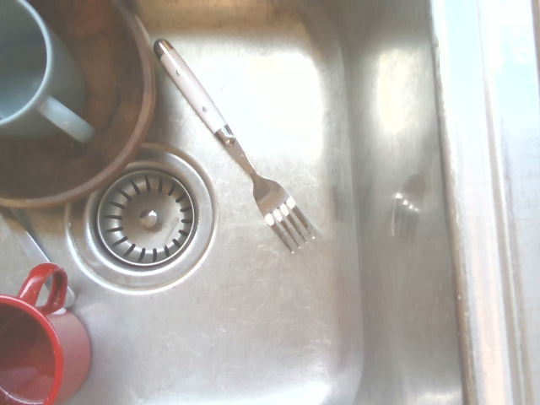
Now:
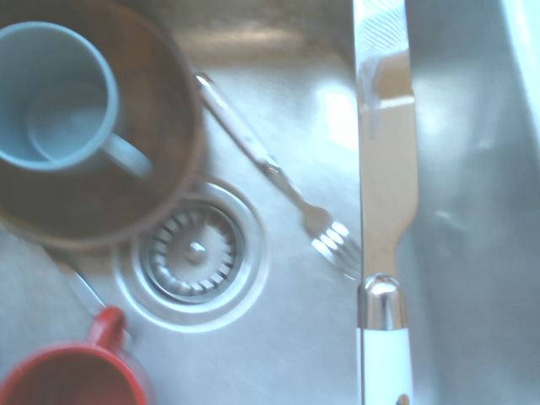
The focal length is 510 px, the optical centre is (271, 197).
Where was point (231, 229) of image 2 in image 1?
[186, 198]
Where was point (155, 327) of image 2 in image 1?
[101, 287]
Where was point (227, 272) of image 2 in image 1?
[179, 238]
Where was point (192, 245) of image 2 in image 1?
[146, 210]
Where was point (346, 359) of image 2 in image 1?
[284, 334]
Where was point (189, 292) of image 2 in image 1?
[139, 256]
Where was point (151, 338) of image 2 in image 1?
[96, 297]
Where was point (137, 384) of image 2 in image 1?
[54, 337]
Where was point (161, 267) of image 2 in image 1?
[114, 230]
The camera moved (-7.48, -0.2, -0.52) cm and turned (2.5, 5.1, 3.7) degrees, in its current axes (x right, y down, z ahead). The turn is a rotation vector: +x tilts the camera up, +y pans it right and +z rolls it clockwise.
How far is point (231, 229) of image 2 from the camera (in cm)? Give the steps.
Match in image 1: (186, 198)
Lens distortion: small
Corrected for the turn = (186, 198) rotated by (-2.5, -5.1, -3.7) degrees = (139, 228)
Parallax in x = 139 - 231 = -92 px
Pixels from centre = 139 - 271 = -132 px
Depth = (focal length * move right - pixels from centre * move ahead) / parallax = (510 * (-7.48) - (-132) * (-0.52)) / (-92) = (-3814.8 - 68.64) / (-92) = -3883.44 / (-92) = 42.2 cm
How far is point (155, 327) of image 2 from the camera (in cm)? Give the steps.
Match in image 1: (101, 287)
Lens distortion: small
Corrected for the turn = (101, 287) rotated by (-2.5, -5.1, -3.7) degrees = (54, 326)
Parallax in x = 54 - 155 = -101 px
Pixels from centre = 54 - 271 = -217 px
Depth = (focal length * move right - pixels from centre * move ahead) / parallax = (510 * (-7.48) - (-217) * (-0.52)) / (-101) = (-3814.8 - 112.84) / (-101) = -3927.64 / (-101) = 38.9 cm
